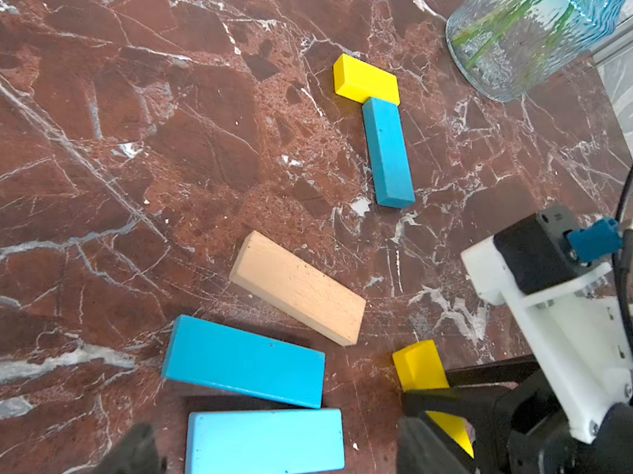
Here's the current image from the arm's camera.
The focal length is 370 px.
- In this wrist-cam shot, is the short yellow block seen at (362, 81) right of the fingers? (Y/N)
- Y
- In this wrist-cam shot, is the pale blue block seen at (240, 444) right of the fingers? (Y/N)
- N
- Give me the depth of the pale blue block seen at (240, 444). Tell me briefly.
- I'd say 187 mm.
- Which way, up or down in the wrist camera picture, should the jaws move so they point straight at the short yellow block seen at (362, 81)? Tell me briefly.
- Up, in the image.
- I need the approach-axis distance from the fingertips to the short yellow block seen at (362, 81). Tell me briefly.
- About 277 mm.
